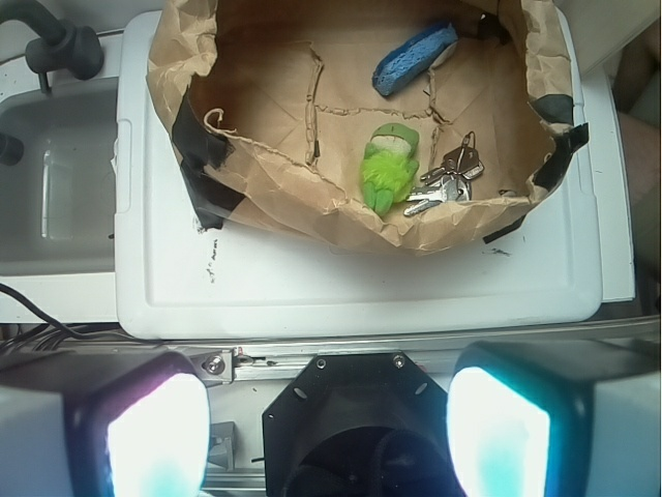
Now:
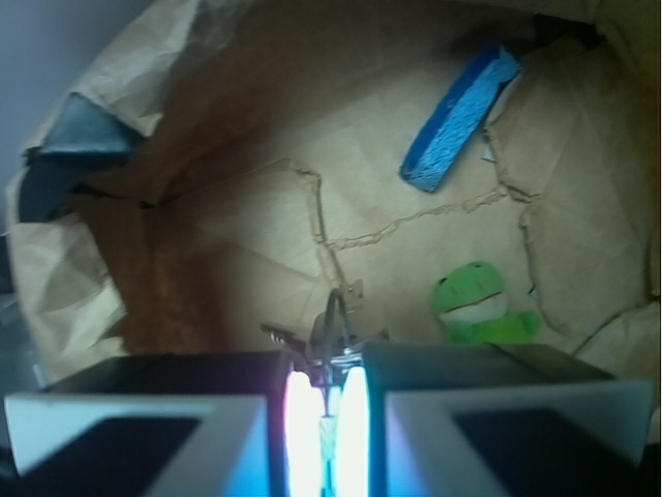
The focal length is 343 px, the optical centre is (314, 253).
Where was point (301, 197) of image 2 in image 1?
[308, 72]
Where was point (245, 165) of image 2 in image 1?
[281, 41]
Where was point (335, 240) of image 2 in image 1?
[319, 104]
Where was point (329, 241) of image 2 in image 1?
[315, 103]
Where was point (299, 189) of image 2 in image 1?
[309, 67]
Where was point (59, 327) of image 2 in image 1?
[183, 20]
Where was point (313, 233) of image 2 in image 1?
[308, 94]
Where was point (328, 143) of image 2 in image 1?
[336, 48]
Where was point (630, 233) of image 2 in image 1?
[497, 162]
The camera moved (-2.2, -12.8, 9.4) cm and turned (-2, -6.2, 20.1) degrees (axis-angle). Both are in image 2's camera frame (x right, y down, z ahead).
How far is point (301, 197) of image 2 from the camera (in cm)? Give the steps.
Match in image 1: (308, 72)
Lens distortion: small
Without the rotation = (308, 72) rotated by (2, 6.2, -20.1) degrees = (280, 65)
Parallax in y = 65 - 197 = -132 px
Pixels from centre = 65 - 253 = -188 px
Depth = (focal length * move down - pixels from centre * move ahead) / parallax = (343 * (-12.8) - (-188) * 9.4) / (-132) = (-4390.4 - (-1767.2)) / (-132) = -2623.2 / (-132) = 19.9 cm
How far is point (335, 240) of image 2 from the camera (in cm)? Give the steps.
Match in image 1: (319, 104)
Lens distortion: small
Without the rotation = (319, 104) rotated by (2, 6.2, -20.1) degrees = (301, 91)
Parallax in y = 91 - 240 = -149 px
Pixels from centre = 91 - 253 = -162 px
Depth = (focal length * move down - pixels from centre * move ahead) / parallax = (343 * (-12.8) - (-162) * 9.4) / (-149) = (-4390.4 - (-1522.8)) / (-149) = -2867.6 / (-149) = 19.2 cm
